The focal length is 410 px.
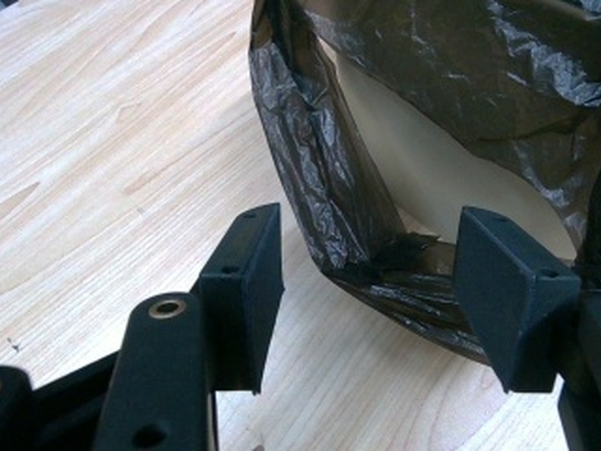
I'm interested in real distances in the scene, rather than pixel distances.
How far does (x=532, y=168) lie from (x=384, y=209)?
67 mm

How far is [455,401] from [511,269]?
13.2 centimetres

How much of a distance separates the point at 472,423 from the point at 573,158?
5.12 inches

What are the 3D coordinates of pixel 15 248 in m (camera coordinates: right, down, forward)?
(-0.169, 0.014, 0.256)

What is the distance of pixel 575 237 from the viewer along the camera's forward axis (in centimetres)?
9.4

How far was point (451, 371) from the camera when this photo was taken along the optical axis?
18.8 centimetres

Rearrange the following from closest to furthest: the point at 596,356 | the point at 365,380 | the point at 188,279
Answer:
the point at 596,356, the point at 365,380, the point at 188,279

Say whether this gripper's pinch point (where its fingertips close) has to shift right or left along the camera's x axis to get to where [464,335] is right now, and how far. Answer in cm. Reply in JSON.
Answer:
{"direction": "right", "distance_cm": 3.7}

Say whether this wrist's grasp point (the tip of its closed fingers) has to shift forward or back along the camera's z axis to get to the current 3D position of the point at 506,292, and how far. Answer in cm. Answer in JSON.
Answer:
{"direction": "back", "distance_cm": 3.5}

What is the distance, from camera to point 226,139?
27.2cm

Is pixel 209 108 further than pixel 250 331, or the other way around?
pixel 209 108

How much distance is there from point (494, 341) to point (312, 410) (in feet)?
0.423

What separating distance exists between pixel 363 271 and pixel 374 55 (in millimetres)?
76

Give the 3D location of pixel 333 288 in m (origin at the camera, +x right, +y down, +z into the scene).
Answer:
(0.018, 0.033, 0.215)

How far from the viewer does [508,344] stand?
3.02 inches

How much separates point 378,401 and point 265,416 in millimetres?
53

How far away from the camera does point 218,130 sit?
27.7cm

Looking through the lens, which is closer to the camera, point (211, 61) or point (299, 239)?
point (299, 239)

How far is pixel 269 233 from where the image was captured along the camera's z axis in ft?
0.319

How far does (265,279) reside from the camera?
3.63 inches

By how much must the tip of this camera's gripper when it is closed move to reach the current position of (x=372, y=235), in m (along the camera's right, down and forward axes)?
(0.011, -0.003, 0.054)

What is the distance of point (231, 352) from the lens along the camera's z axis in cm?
8.1

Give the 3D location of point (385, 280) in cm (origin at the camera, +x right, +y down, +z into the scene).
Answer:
(3.1, 2.0, 14.7)

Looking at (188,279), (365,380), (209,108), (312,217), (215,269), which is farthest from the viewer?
(209,108)

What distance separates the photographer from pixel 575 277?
2.69 inches

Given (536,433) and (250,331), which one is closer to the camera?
(250,331)

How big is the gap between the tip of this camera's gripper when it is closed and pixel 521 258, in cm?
4.4
